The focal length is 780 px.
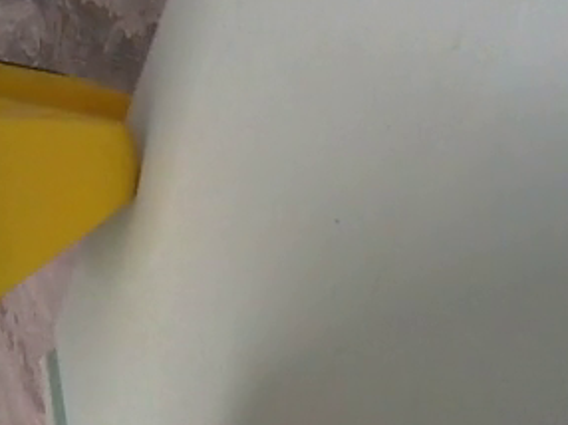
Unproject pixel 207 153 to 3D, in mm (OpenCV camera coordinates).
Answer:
(-13, -10, 128)

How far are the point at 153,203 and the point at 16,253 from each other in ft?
0.087

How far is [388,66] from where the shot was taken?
8.2 cm

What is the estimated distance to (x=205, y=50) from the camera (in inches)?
5.32

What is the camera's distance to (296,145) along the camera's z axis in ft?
0.324

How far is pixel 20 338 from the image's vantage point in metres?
0.308

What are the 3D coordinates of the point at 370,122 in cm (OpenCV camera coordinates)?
(0.9, -1.0, 8.3)

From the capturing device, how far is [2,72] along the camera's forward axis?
18.1 cm

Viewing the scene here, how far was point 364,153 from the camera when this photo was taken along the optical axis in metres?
0.083

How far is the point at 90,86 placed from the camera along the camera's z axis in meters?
0.182

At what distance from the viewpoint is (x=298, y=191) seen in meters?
0.096

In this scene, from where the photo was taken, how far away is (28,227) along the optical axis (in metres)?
0.135

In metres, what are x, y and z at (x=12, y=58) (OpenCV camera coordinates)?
(-0.117, -0.067, 0.335)
